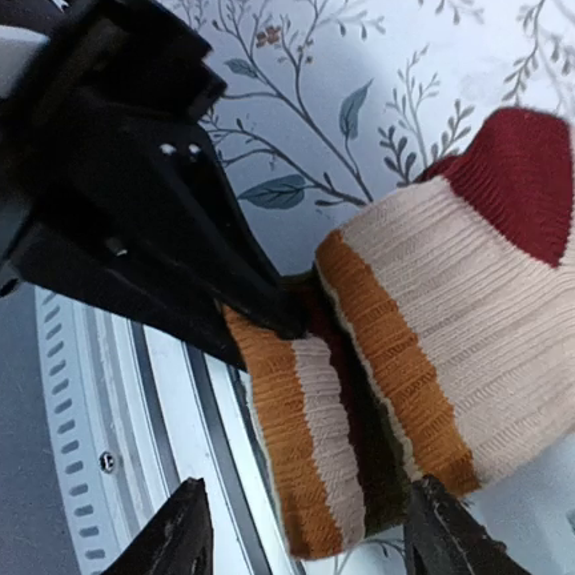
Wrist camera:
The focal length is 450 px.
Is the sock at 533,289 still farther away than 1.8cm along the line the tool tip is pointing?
Yes

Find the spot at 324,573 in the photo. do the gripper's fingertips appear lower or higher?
Higher

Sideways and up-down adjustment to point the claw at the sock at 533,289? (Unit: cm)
5.9 to the right; 3.5 up

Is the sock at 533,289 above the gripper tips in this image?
Yes

